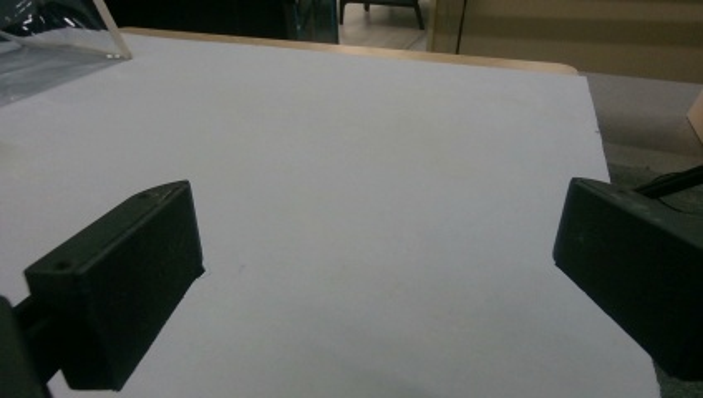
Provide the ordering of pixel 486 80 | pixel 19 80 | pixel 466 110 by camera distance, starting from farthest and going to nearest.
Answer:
pixel 19 80 > pixel 486 80 > pixel 466 110

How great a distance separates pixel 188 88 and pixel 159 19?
92.2cm

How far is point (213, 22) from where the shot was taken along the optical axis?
1.343 meters

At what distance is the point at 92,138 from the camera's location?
0.304 m

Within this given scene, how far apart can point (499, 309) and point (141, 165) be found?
25.6 cm

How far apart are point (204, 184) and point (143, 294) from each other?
0.187 m

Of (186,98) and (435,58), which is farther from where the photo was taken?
(435,58)

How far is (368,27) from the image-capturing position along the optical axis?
3.075 metres

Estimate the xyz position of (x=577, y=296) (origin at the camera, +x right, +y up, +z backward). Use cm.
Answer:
(10.1, -4.4, -16.0)

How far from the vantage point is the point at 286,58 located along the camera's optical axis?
44.6 cm

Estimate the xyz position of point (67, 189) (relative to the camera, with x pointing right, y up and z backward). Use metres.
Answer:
(-0.194, 0.006, -0.245)

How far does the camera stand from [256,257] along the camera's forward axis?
18.9cm

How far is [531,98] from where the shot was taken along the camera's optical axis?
0.319 m

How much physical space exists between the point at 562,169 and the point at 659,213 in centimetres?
18.3

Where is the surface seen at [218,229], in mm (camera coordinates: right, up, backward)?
(-76, -18, -207)

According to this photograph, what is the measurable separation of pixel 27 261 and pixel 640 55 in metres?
1.634

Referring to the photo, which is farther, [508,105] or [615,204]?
[508,105]

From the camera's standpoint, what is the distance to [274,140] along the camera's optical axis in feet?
0.941

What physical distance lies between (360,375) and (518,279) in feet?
0.283

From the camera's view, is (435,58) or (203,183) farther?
(435,58)

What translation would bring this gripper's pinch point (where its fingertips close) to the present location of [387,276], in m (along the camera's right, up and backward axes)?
(0.009, -0.031, -0.063)

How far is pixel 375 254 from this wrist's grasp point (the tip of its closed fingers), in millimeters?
77

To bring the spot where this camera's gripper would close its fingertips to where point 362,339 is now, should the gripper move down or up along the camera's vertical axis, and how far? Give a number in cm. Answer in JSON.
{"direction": "down", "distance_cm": 5.2}

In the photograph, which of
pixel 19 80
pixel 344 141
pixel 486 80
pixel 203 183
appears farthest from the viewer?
pixel 19 80

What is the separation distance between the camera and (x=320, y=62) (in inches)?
16.90

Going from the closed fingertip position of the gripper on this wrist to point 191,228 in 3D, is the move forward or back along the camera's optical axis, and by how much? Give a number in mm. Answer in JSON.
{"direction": "back", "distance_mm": 28}

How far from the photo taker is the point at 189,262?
0.272 feet
